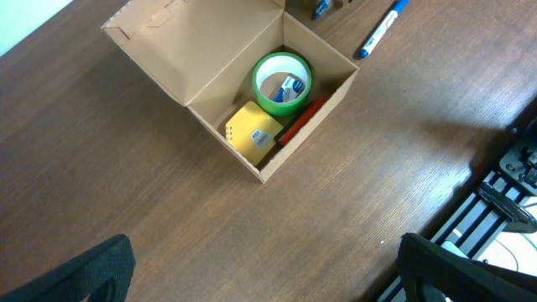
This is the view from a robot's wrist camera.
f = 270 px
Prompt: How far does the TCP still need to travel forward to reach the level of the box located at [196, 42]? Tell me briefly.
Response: 0.33 metres ahead.

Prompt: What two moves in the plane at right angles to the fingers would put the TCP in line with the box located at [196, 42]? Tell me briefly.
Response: Adjust 0.10 metres to the left and 0.04 metres up.

